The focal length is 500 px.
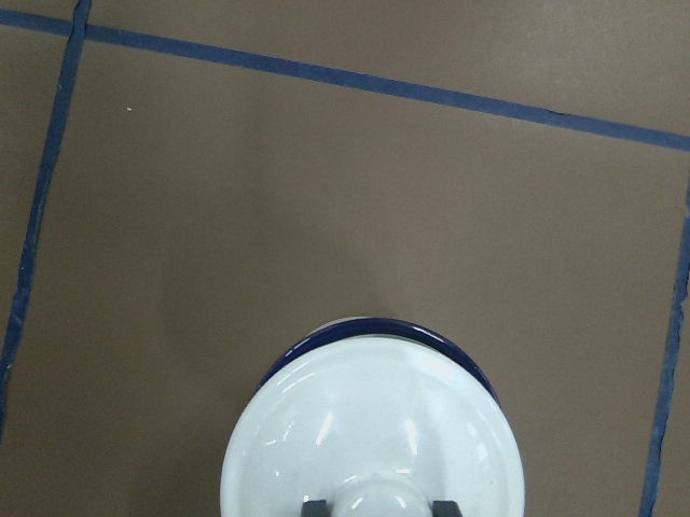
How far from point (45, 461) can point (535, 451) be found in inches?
11.71

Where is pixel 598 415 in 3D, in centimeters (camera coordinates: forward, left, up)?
(31.5, -15.9, -9.7)

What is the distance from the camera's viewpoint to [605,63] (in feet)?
1.055

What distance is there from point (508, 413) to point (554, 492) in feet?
0.189

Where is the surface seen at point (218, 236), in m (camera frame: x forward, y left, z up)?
(0.308, 0.078, 0.015)

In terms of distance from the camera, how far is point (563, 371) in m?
0.315

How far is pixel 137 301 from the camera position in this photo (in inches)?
11.97

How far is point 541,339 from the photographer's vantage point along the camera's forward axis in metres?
0.315

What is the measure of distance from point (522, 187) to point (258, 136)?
0.169 meters

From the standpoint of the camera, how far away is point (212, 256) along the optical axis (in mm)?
307

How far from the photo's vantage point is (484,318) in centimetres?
31.3

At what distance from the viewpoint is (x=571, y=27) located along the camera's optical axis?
32.1 cm

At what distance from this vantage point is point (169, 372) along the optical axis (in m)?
0.304

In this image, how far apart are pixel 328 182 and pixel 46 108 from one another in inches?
6.98

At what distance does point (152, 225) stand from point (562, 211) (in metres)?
0.255

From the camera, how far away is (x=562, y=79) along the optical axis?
32.0cm

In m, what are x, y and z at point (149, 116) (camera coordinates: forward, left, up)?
(0.308, 0.120, 0.089)

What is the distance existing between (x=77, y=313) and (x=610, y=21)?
1.257 feet
